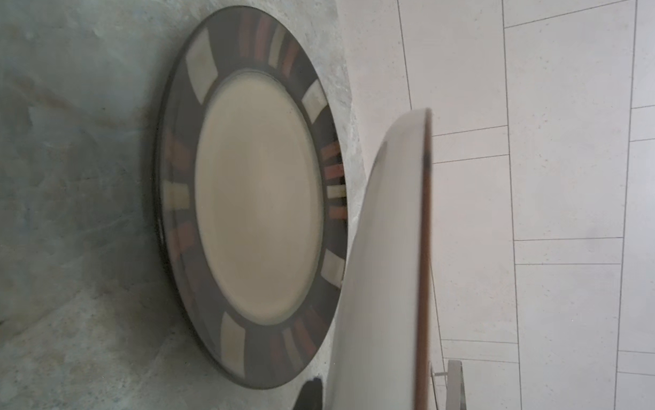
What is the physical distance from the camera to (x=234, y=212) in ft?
0.715

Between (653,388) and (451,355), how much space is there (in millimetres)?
288

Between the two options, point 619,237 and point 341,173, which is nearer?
point 341,173

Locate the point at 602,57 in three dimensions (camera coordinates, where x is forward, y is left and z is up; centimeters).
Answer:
(40.4, -32.2, 16.2)

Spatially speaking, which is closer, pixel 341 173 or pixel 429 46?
pixel 341 173

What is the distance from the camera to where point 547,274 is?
20.49 inches

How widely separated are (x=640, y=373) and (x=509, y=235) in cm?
27.5

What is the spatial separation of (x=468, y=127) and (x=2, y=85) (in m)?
0.474

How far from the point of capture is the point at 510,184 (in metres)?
0.492

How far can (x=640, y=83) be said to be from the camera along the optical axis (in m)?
0.401

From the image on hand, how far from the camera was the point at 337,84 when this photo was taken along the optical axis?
0.421 metres

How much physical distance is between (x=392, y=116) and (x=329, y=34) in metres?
0.152

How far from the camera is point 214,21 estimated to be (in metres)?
0.180

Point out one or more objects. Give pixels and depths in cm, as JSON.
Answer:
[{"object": "flat brown-rimmed plate", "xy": [259, 195], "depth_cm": 24.3}]

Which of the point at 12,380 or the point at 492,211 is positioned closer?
the point at 12,380

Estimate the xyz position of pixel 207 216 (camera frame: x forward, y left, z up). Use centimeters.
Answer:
(19.4, 6.4, -0.6)

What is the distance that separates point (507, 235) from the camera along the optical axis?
0.519 m

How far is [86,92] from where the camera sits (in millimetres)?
148
